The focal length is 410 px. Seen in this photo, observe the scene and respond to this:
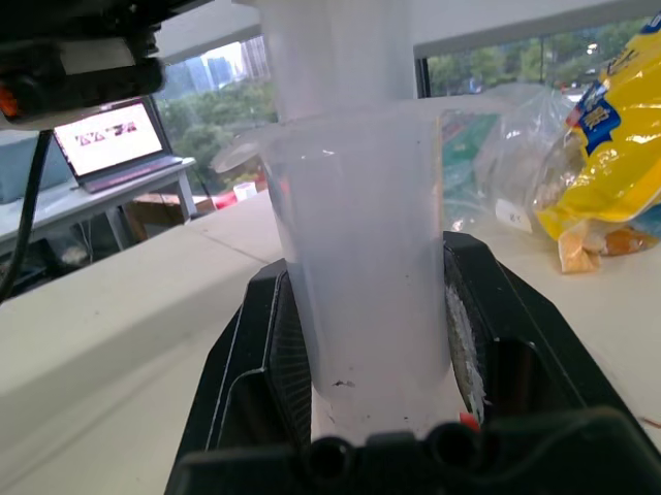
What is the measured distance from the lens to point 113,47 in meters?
0.109

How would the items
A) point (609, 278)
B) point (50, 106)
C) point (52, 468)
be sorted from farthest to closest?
point (609, 278) → point (52, 468) → point (50, 106)

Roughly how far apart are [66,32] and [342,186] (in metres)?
0.084

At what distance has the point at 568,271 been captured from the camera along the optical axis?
339mm

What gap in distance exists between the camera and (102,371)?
30.9 centimetres

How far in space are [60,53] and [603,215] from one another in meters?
0.343

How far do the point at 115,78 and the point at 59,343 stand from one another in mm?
328

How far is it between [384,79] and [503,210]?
34.8 cm

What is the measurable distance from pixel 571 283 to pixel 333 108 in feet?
1.088

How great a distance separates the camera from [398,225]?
7.5cm

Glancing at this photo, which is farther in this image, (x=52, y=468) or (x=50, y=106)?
(x=52, y=468)

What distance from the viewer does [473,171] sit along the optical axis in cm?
43.4

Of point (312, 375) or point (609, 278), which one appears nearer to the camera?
point (312, 375)

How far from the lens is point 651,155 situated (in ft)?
0.915

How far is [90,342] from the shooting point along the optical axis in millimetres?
349

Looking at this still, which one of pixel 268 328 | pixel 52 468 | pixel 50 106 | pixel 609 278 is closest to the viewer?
pixel 268 328

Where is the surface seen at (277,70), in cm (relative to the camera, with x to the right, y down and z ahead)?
(-0.9, -3.4, 7.8)

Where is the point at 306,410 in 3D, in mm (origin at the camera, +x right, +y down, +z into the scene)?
(-4, 31, 76)

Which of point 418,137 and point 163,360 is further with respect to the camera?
point 163,360

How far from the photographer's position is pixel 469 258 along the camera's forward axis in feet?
0.254

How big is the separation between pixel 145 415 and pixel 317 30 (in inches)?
10.59

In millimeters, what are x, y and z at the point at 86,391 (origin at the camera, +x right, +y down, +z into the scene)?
(-171, 103, 290)

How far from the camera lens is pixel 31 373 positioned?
0.318 m
